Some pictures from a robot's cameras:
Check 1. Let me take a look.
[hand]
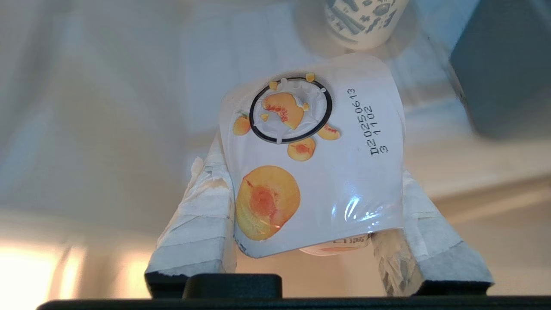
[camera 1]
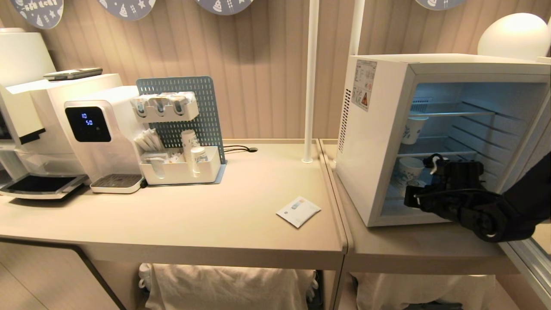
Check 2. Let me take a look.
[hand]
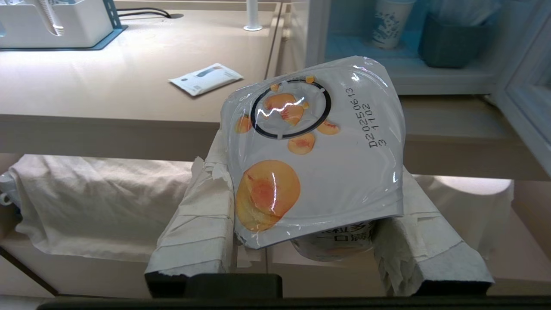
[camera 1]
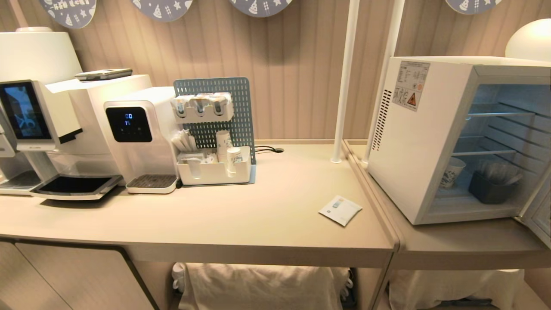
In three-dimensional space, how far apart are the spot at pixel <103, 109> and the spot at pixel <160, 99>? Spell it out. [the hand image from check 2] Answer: ten centimetres
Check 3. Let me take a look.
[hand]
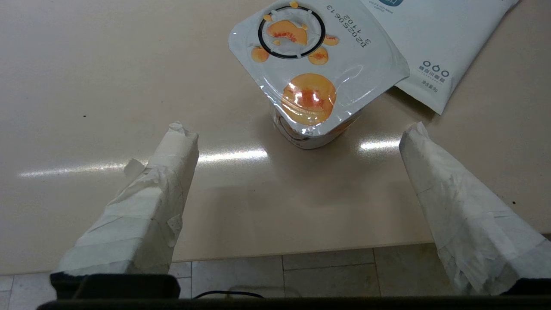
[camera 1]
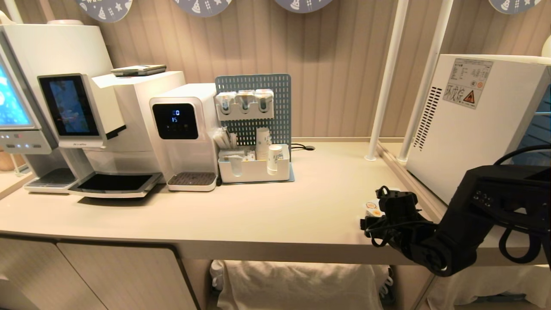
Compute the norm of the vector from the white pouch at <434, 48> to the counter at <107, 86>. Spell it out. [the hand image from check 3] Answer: twenty-two centimetres
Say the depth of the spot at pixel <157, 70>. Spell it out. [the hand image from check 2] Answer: sixty-two centimetres
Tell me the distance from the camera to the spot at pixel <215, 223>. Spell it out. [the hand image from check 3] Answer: sixteen centimetres
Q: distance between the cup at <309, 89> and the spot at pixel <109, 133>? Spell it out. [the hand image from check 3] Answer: fourteen centimetres
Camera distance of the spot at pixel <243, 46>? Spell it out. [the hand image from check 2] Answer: seventy-two centimetres
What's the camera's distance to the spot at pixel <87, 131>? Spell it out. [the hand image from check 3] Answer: eighteen centimetres
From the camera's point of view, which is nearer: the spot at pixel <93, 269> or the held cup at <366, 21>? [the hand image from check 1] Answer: the held cup at <366, 21>
